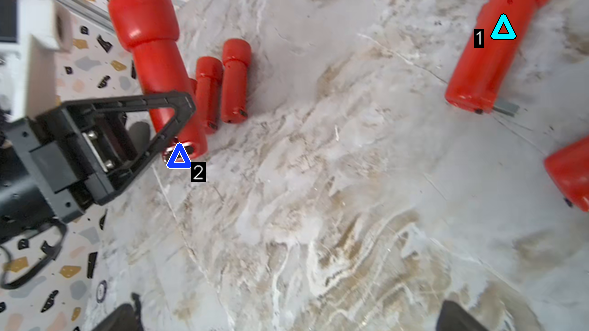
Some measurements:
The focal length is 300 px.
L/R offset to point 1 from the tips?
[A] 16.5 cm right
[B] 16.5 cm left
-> [A] 16.5 cm right
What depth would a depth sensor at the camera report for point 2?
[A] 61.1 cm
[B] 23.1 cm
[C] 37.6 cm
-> [B] 23.1 cm
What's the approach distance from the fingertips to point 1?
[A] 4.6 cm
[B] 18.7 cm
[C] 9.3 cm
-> [B] 18.7 cm
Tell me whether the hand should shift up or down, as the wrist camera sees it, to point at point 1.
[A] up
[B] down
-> [A] up
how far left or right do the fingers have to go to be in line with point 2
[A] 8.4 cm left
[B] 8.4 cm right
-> [A] 8.4 cm left
